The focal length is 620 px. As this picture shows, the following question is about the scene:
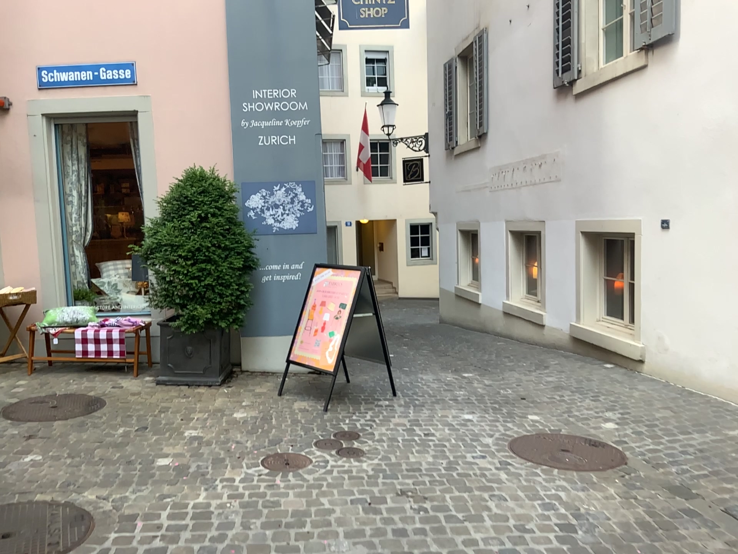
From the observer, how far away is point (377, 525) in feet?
9.32

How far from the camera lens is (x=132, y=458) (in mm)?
3600

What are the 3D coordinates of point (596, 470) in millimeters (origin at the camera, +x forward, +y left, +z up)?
(3598, -1367, -1127)

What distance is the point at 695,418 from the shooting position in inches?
173

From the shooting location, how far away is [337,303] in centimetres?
486

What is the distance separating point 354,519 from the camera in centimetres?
290

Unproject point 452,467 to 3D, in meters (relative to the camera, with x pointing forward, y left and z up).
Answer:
(3.59, -0.52, -1.11)

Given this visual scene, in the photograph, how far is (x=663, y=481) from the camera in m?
3.41

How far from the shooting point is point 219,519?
2.86 metres

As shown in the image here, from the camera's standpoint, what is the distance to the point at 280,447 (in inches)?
152

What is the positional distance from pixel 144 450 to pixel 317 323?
67.4 inches

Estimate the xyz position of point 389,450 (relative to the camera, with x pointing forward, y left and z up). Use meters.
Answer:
(3.86, -0.17, -1.08)

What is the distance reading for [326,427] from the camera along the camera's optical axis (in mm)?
4281

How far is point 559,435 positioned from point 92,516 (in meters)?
2.93
